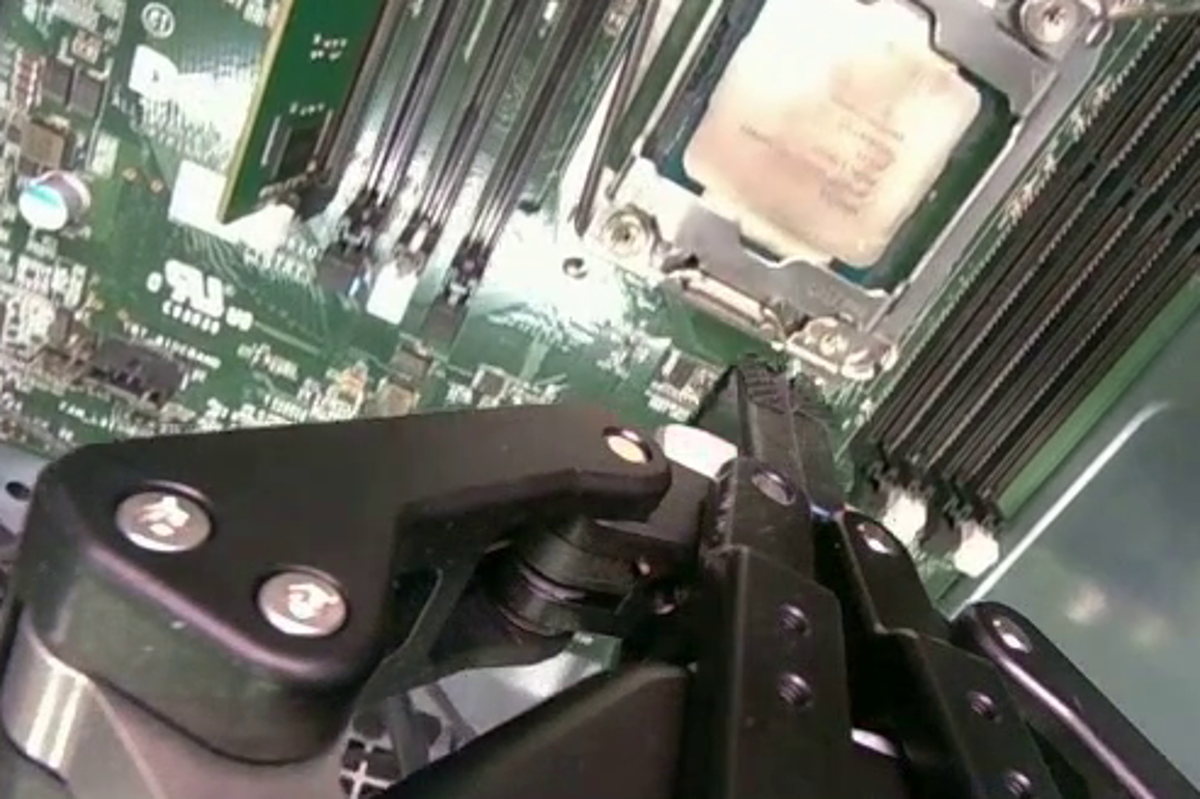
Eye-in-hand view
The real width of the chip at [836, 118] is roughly 43 millimetres.
